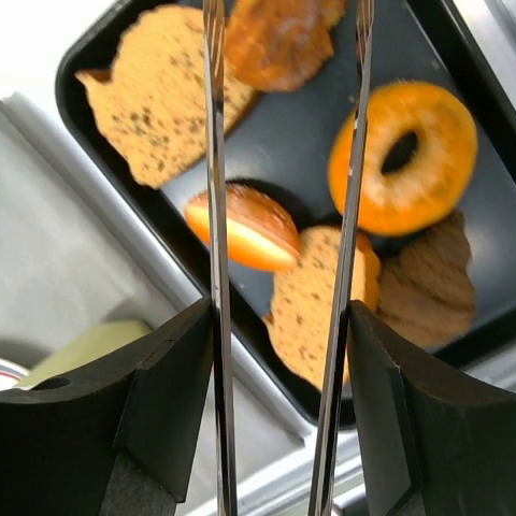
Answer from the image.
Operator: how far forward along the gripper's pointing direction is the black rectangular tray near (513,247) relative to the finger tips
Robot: 117 mm.
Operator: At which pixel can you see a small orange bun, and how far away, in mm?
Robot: (239,228), 262 mm
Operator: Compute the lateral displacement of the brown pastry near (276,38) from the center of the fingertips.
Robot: Left 6 mm.
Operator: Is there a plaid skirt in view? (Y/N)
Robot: N.
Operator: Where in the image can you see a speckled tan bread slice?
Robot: (303,306)
